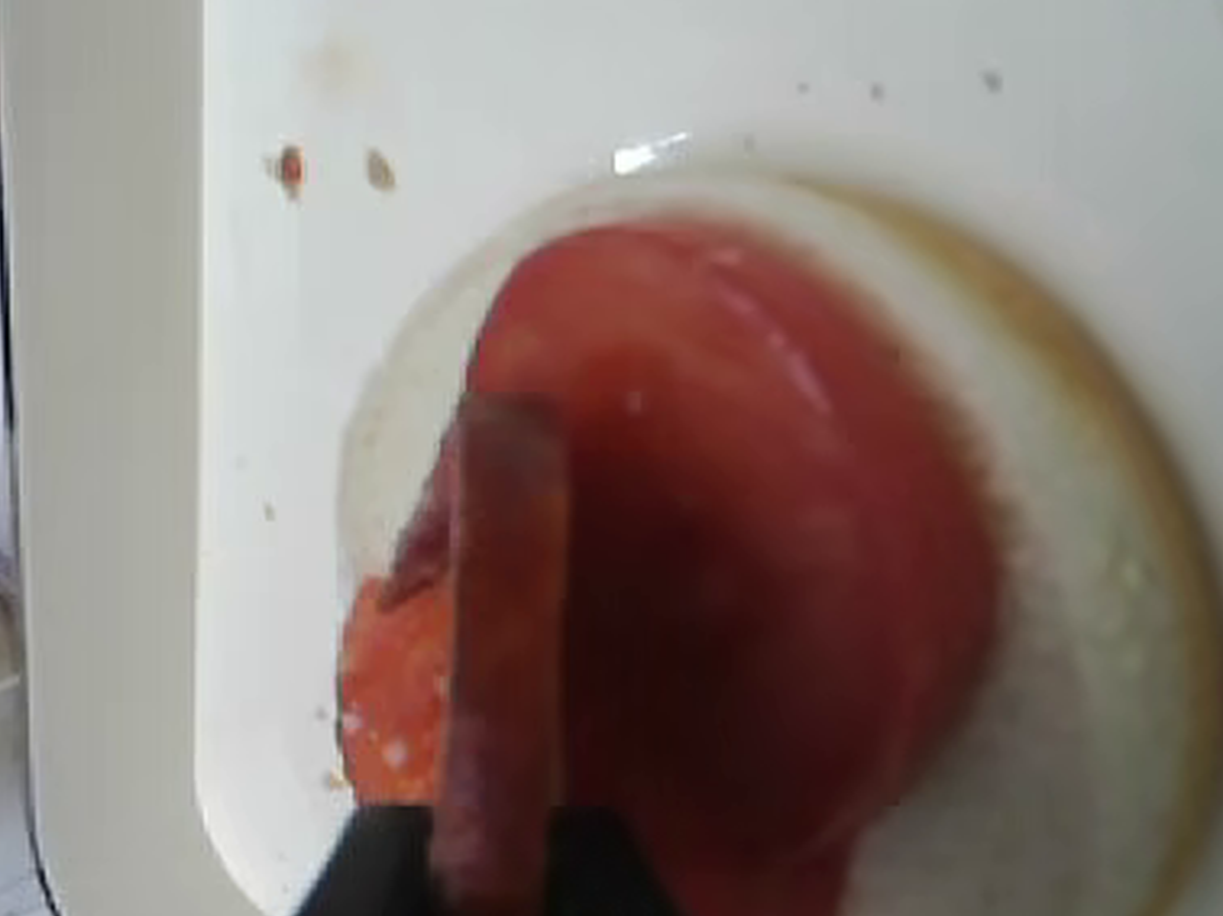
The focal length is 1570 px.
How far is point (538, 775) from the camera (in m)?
0.101
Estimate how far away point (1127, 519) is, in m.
0.125
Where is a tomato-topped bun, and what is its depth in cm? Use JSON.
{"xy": [897, 645], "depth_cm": 12.5}
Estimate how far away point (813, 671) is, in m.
0.130
